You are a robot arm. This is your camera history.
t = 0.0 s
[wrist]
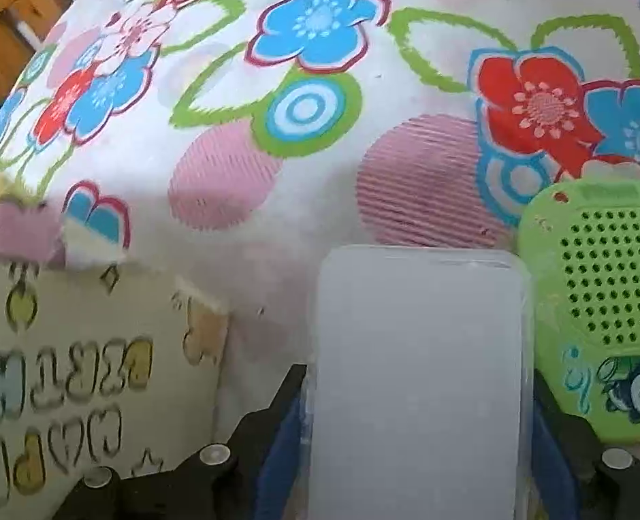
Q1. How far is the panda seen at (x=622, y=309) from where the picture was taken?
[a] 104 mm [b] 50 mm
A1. a

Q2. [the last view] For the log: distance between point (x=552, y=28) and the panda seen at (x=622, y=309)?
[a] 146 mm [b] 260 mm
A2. a

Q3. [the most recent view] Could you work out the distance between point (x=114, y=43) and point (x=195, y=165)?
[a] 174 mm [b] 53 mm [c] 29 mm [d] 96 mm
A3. a

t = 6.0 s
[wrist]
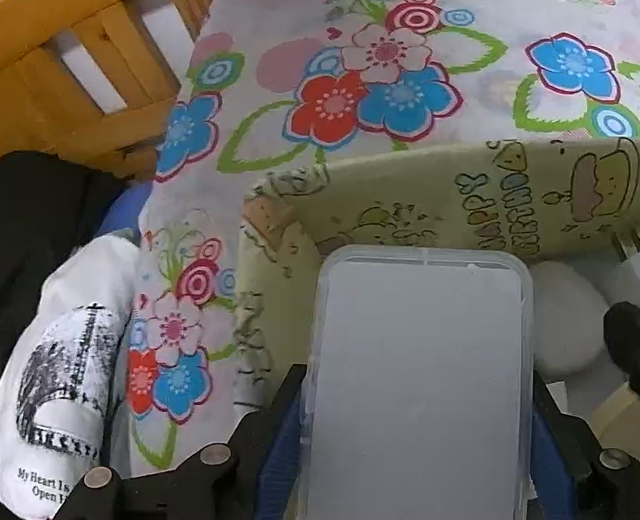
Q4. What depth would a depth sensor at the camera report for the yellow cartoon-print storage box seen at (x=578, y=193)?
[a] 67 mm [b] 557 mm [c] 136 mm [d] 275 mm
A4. c

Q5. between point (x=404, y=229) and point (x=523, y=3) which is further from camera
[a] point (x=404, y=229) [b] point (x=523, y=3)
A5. b

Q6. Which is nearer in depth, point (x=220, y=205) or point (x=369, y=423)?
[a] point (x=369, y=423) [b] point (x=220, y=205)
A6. a

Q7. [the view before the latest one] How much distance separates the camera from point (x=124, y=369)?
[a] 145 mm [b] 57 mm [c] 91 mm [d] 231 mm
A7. c

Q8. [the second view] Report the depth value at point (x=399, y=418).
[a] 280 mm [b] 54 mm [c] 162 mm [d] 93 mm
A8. d

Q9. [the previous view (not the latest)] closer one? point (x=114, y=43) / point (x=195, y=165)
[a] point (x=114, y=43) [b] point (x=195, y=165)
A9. b

